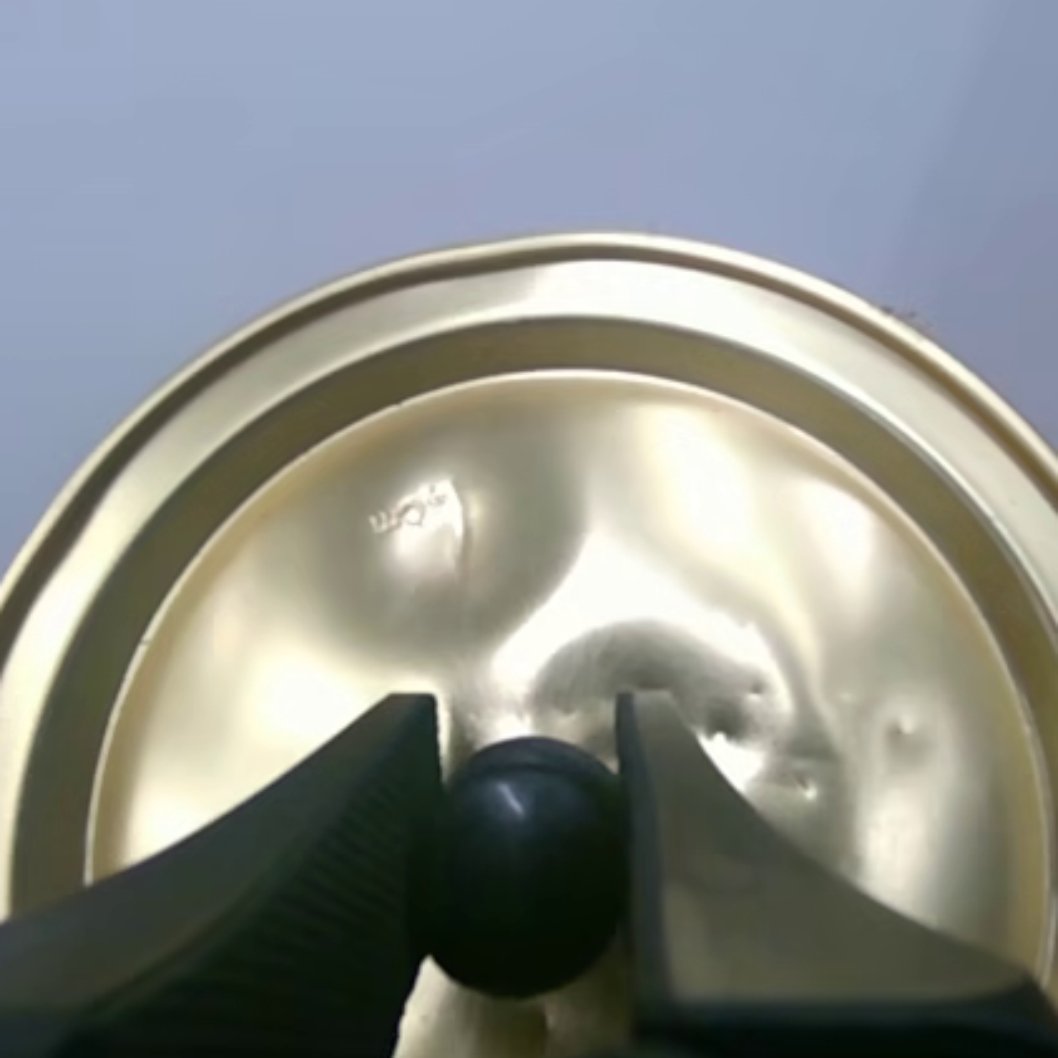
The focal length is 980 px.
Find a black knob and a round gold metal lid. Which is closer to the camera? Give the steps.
Black knob: pixel (523, 850), depth ≈ 11.1 cm
Round gold metal lid: pixel (541, 478), depth ≈ 14.3 cm
Compare the depths: 11.1 < 14.3
Closer to the camera: black knob
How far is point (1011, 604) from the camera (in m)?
0.13
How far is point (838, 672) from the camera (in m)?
0.14
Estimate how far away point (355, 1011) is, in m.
0.09
